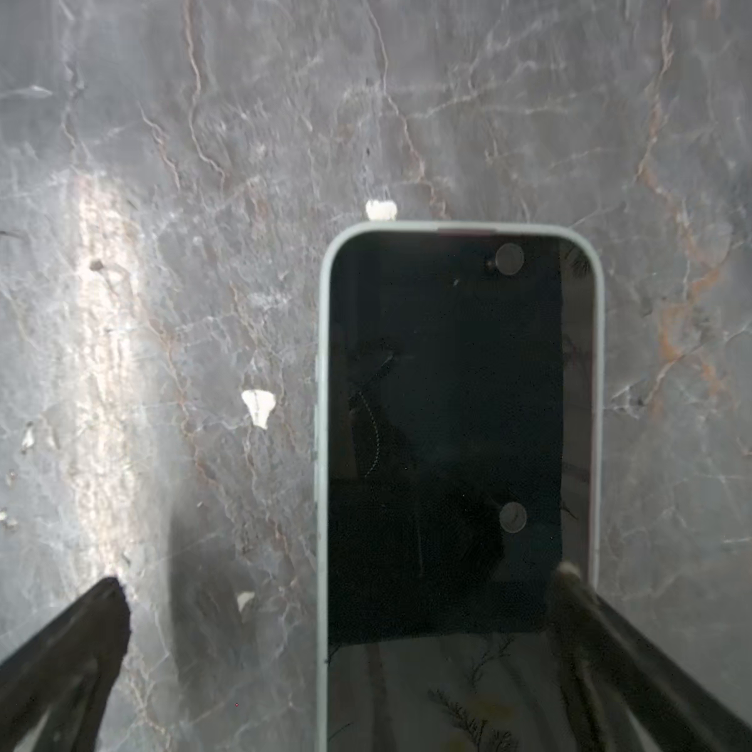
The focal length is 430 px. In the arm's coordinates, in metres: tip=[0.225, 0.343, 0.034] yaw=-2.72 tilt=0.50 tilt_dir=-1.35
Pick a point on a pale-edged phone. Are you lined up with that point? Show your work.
Pale-edged phone: at (452, 424)
Where the gripper would land: (323, 566)
Gap right in the image ≈ 0.034 m
Gap up in the image ≈ 0.035 m
Image right, in the arm's axes = (cos(yaw), sin(yaw)) = (cos(-2.72), sin(-2.72)) = (-0.912, -0.409)
Image up, in the arm's axes = (-sin(yaw), cos(yaw)) = (0.409, -0.912)
Move = gap right × image right + gap up × image up = 0.034 × (-0.912, -0.409) + 0.035 × (0.409, -0.912) = (-0.017, -0.046) m
Target = tip + move = (0.225, 0.343) + (-0.017, -0.046) = (0.208, 0.297) m
Length of the move = √((-0.017)² + (-0.046)²) = 0.049 m
Lined up (within 0.02 m)? 0.049 ≥ 0.02, so no
